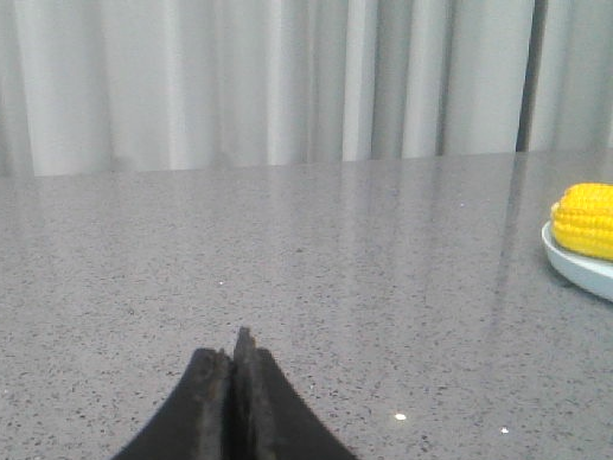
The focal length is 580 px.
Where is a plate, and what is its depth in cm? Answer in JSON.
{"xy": [591, 273], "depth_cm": 36.4}
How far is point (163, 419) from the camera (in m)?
0.09
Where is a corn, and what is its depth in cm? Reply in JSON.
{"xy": [582, 213], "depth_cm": 41.1}
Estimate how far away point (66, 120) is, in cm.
75.4
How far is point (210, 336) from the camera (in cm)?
34.1
